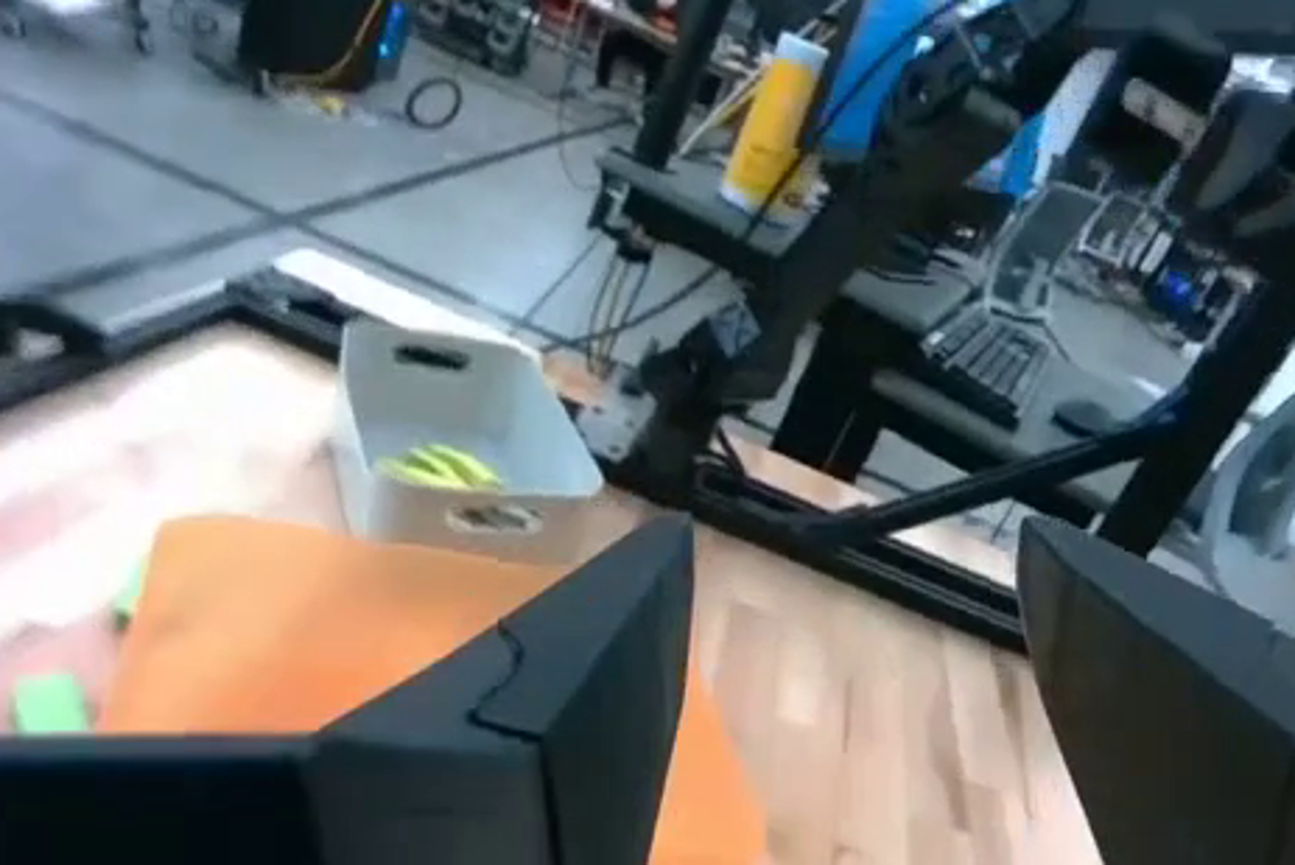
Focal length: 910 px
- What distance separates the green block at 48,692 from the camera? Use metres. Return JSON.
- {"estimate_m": 0.378}
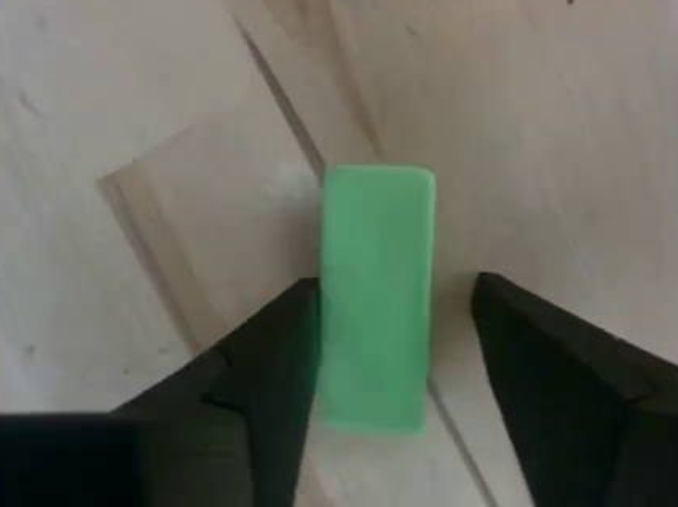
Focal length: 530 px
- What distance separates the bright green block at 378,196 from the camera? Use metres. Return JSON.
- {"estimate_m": 0.092}
